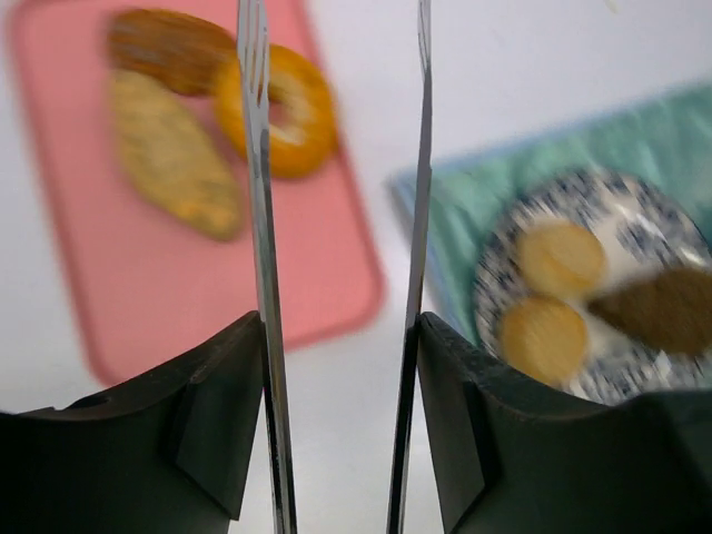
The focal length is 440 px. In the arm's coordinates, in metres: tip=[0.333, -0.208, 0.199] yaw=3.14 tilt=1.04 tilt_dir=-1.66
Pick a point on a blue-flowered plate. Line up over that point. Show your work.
Blue-flowered plate: at (643, 230)
Going straight down, the gripper lands at: (317, 328)
Error right in the picture ≈ 0.272 m
Error up in the picture ≈ 0.079 m
Picture right, in the arm's axes = (cos(yaw), sin(yaw)) = (cos(3.14), sin(3.14)) = (-1.000, 0.002)
Picture up, in the arm's axes = (-sin(yaw), cos(yaw)) = (-0.002, -1.000)
Move = error right · picture right + error up · picture up = 0.272 · (-1.000, 0.002) + 0.079 · (-0.002, -1.000) = (-0.272, -0.078) m
Target = tip + move = (0.333, -0.208) + (-0.272, -0.078) = (0.061, -0.286) m
Length of the move = √((-0.272)² + (-0.078)²) = 0.283 m
Already lined up (within 0.02 m)? 0.283 ≥ 0.02, so no
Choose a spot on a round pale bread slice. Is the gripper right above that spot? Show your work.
Round pale bread slice: at (542, 330)
Going straight down, the gripper lands at: (317, 328)
Error right in the picture ≈ 0.156 m
Error up in the picture ≈ -0.004 m
Picture right, in the arm's axes = (cos(yaw), sin(yaw)) = (cos(3.14), sin(3.14)) = (-1.000, 0.002)
Picture up, in the arm's axes = (-sin(yaw), cos(yaw)) = (-0.002, -1.000)
Move = error right · picture right + error up · picture up = 0.156 · (-1.000, 0.002) + (-0.004) · (-0.002, -1.000) = (-0.156, 0.004) m
Target = tip + move = (0.333, -0.208) + (-0.156, 0.004) = (0.177, -0.204) m
Length of the move = √((-0.156)² + 0.004²) = 0.156 m
Lined up (within 0.02 m)? 0.156 ≥ 0.02, so no
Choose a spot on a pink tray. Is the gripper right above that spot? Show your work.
Pink tray: at (157, 288)
Going straight down, the gripper lands at: (317, 328)
Error right in the picture ≈ -0.117 m
Error up in the picture ≈ 0.030 m
Picture right, in the arm's axes = (cos(yaw), sin(yaw)) = (cos(3.14), sin(3.14)) = (-1.000, 0.002)
Picture up, in the arm's axes = (-sin(yaw), cos(yaw)) = (-0.002, -1.000)
Move = error right · picture right + error up · picture up = -0.117 · (-1.000, 0.002) + 0.030 · (-0.002, -1.000) = (0.117, -0.030) m
Target = tip + move = (0.333, -0.208) + (0.117, -0.030) = (0.450, -0.238) m
Length of the move = √(0.117² + (-0.030)²) = 0.121 m
Lined up (within 0.02 m)? 0.121 ≥ 0.02, so no
